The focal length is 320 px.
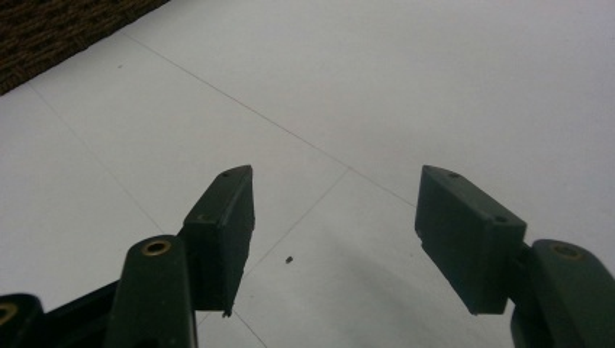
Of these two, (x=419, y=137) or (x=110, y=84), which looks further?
(x=110, y=84)

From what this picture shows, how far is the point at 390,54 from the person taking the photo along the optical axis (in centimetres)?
23.0

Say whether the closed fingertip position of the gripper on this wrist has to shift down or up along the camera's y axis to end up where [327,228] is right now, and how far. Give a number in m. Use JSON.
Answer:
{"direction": "down", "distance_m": 0.020}

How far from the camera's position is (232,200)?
8.0 cm

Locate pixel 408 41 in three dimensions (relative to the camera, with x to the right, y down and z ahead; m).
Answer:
(0.076, -0.100, 0.236)

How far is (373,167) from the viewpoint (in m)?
0.173

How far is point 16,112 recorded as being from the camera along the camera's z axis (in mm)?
249

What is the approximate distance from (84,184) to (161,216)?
0.064 meters

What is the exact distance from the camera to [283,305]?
0.449ft

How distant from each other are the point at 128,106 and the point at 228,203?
7.98 inches

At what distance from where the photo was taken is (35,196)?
194 millimetres

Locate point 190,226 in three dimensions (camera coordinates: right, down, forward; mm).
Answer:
(-26, 12, 71)

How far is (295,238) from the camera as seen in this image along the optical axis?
155 millimetres

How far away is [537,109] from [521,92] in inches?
0.64

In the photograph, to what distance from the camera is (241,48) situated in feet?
0.854

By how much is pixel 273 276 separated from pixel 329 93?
12.6 centimetres

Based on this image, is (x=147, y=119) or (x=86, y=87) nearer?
(x=147, y=119)

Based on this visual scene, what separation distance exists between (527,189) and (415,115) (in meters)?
0.071

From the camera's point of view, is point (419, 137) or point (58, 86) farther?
point (58, 86)

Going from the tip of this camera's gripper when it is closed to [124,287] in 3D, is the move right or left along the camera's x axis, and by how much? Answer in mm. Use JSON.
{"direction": "left", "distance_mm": 42}

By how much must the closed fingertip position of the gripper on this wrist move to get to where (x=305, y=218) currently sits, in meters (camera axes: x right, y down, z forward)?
(-0.010, 0.016, 0.048)

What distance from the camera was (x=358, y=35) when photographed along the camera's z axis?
0.249 metres

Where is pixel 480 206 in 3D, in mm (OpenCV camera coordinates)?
(40, 8, 72)

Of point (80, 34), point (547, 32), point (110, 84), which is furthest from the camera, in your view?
point (80, 34)

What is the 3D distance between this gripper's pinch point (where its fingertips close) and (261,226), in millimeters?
61

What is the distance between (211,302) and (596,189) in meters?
0.178

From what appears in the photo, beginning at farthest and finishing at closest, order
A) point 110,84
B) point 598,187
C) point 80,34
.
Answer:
point 80,34
point 110,84
point 598,187
